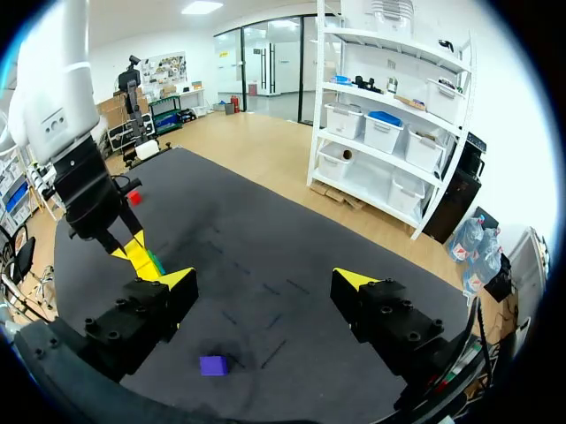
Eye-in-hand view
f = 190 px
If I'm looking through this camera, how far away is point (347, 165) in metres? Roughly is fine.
approx. 1.4 m
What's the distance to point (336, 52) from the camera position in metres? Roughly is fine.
approx. 1.2 m
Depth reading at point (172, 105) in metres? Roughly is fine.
approx. 3.2 m
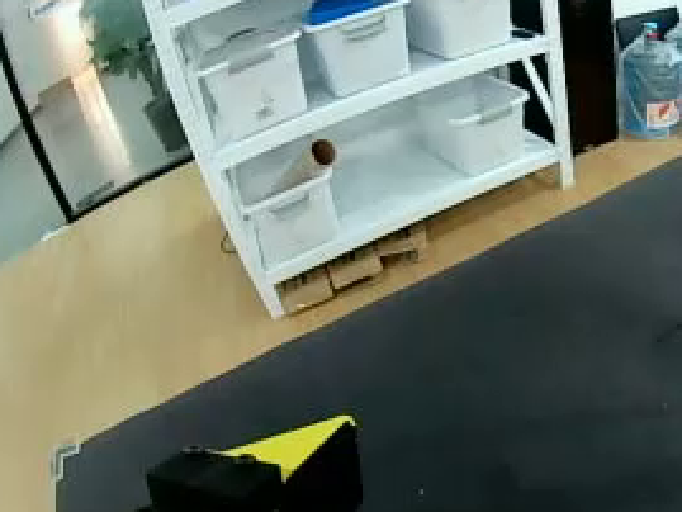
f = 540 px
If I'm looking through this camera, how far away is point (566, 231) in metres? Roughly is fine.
approx. 0.5 m
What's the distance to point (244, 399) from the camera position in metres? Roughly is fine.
approx. 0.4 m
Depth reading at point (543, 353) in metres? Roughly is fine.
approx. 0.4 m
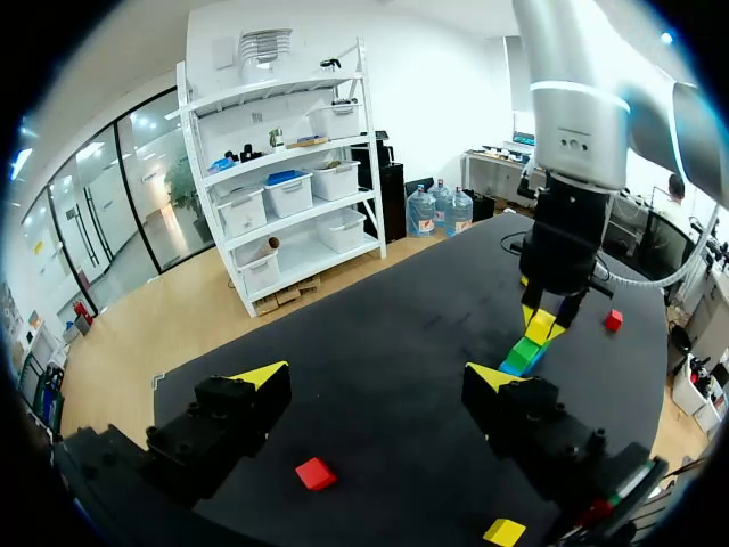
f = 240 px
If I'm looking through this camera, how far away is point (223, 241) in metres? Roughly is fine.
approx. 1.2 m
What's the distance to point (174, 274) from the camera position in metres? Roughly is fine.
approx. 2.1 m
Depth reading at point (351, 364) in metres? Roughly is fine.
approx. 0.3 m
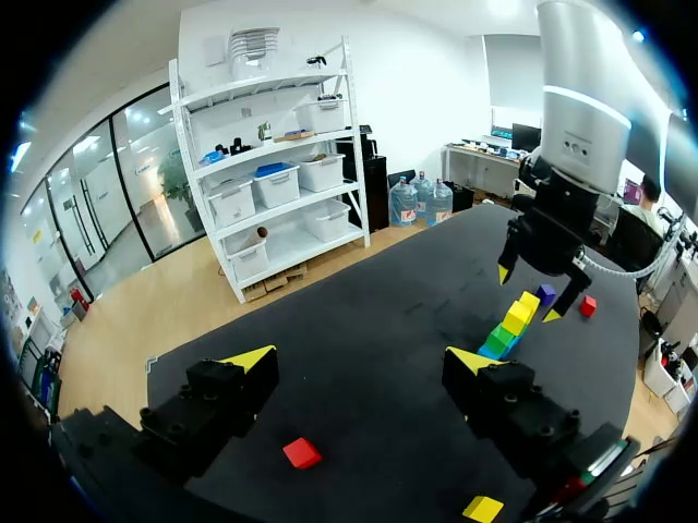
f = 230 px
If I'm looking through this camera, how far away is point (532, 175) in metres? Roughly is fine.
approx. 0.2 m
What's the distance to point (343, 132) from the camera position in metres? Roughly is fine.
approx. 1.3 m
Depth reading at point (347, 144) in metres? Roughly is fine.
approx. 1.6 m
